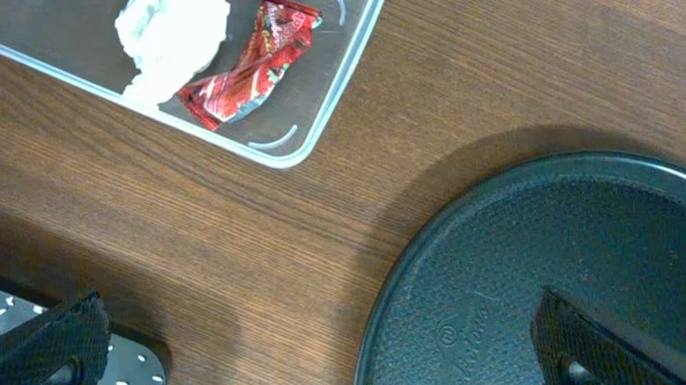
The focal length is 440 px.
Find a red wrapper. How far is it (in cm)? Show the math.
Pixel: (224, 95)
Edges: (200, 120), (304, 5)
Size in the image = √((304 − 200)² + (120 − 5)²) = 155 px
Actual size ≈ 11.1 cm
Depth = focal length × actual size / size in the image = 440 × 11.1 / 155 = 31.5 cm
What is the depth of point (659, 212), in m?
0.330
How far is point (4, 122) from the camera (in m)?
0.321
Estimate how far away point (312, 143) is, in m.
0.329
